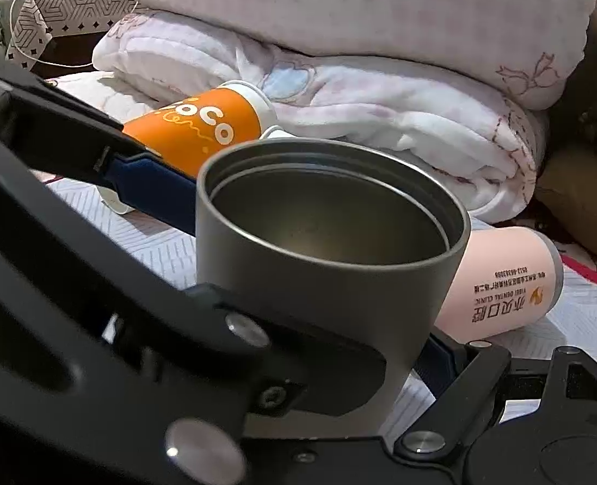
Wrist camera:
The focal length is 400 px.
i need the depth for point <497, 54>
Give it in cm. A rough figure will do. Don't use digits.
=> thirty-one centimetres
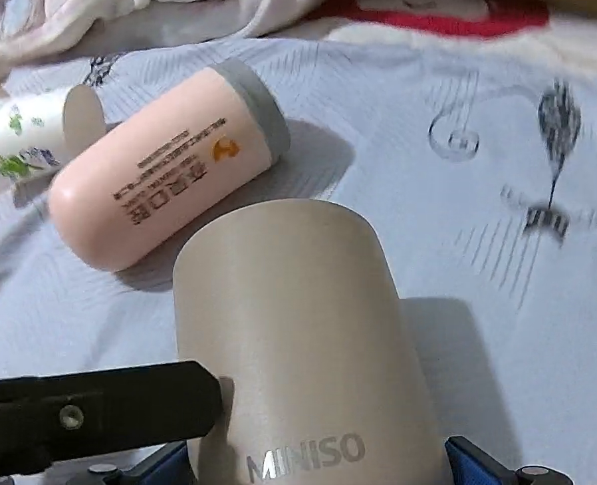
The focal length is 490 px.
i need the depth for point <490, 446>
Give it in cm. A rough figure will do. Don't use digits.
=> sixteen centimetres
